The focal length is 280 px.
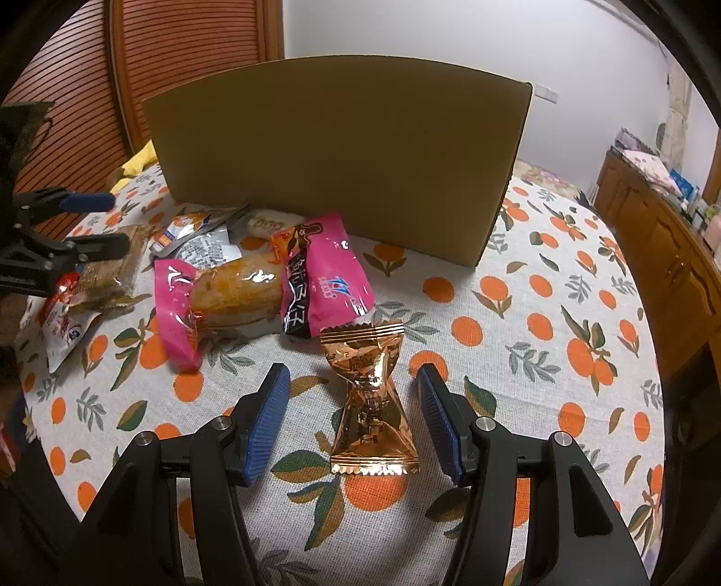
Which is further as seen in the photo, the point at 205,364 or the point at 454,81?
the point at 205,364

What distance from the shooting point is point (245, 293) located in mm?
120

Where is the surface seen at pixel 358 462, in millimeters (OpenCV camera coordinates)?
(2, 64, 96)

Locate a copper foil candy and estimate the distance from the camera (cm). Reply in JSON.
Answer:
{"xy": [369, 396], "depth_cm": 10.7}

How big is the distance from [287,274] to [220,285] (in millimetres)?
34

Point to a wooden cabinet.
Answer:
(666, 234)

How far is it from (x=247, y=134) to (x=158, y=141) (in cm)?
12.2

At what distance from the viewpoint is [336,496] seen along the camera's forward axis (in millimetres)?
90

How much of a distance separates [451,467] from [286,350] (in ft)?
0.308

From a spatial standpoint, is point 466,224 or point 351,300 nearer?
point 351,300

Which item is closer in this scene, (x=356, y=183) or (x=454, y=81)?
(x=454, y=81)

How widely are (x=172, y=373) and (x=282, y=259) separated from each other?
0.284ft

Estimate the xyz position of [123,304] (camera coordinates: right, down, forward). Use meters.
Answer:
(-0.164, 0.005, 0.147)

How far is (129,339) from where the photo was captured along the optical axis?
0.133 metres

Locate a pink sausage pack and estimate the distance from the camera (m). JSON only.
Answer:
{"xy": [234, 293], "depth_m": 0.118}

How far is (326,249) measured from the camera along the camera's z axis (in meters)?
0.139

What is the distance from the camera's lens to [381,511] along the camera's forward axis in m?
0.085

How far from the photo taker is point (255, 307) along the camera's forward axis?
12.2 centimetres

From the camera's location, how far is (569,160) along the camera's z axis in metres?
1.371

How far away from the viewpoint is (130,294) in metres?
0.152
